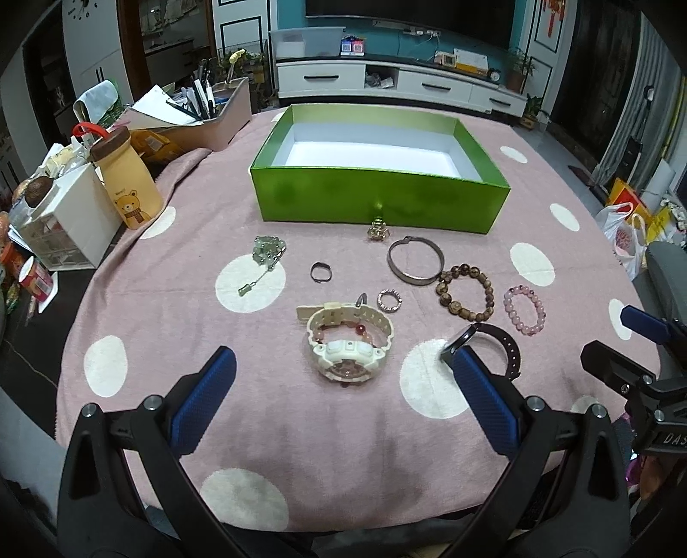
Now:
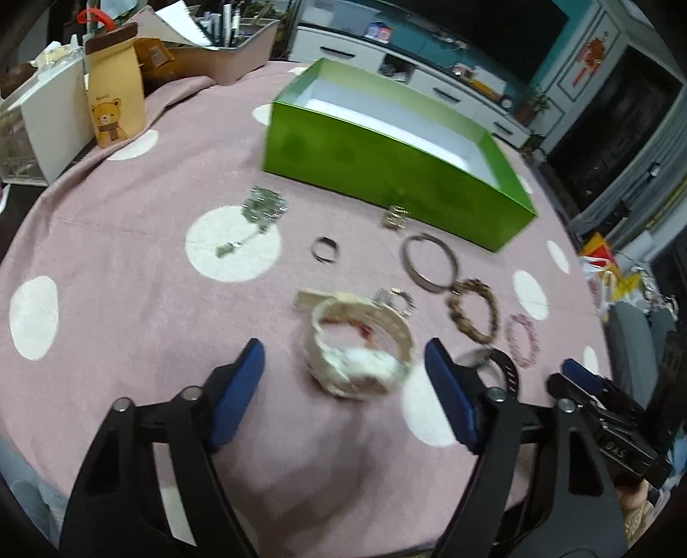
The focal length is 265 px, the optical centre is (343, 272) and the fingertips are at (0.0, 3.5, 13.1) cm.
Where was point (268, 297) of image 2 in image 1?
[281, 317]
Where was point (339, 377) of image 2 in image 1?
[327, 363]
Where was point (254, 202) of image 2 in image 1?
[259, 249]
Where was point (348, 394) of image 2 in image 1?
[344, 378]
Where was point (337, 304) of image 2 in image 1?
[326, 311]
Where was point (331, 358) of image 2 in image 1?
[319, 350]
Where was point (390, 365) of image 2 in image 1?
[362, 349]
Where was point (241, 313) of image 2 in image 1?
[263, 333]
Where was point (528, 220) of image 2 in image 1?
[505, 196]
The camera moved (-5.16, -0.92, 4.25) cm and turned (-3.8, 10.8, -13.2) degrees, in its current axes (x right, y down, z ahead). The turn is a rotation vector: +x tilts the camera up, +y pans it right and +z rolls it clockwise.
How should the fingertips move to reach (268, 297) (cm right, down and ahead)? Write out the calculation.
In image 1: (281, 317)
Lens distortion: small
With the camera's turn undone = (281, 317) rotated by (3.8, -10.8, 13.2) degrees = (219, 279)
Shift in x = 219 - 268 = -49 px
Pixels from centre = 219 - 343 = -124 px
Depth = (focal length * move right - pixels from centre * move ahead) / shift = (265 * (-5.16) - (-124) * 4.25) / (-49) = (-1367.4 - (-527)) / (-49) = -840.4 / (-49) = 17.2 cm
Right of the camera: about -5.1 cm
Down from the camera: about 1.7 cm
From the fingertips = (right, down, depth) - fingertips = (-5.1, 1.7, 17.2) - (0.0, 3.5, 13.1) = (-5.1, -1.8, 4.1) cm
Between the fingers? no
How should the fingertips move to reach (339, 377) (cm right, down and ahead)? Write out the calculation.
In image 1: (327, 363)
Lens distortion: small
With the camera's turn undone = (327, 363) rotated by (3.8, -10.8, 13.2) degrees = (258, 335)
Shift in x = 258 - 339 = -81 px
Pixels from centre = 258 - 343 = -85 px
Depth = (focal length * move right - pixels from centre * move ahead) / shift = (265 * (-5.16) - (-85) * 4.25) / (-81) = (-1367.4 - (-361.25)) / (-81) = -1006.15 / (-81) = 12.4 cm
Right of the camera: about -0.2 cm
Down from the camera: about 5.3 cm
From the fingertips = (right, down, depth) - fingertips = (-0.2, 5.3, 12.4) - (0.0, 3.5, 13.1) = (-0.2, 1.8, -0.7) cm
Between the fingers? maybe
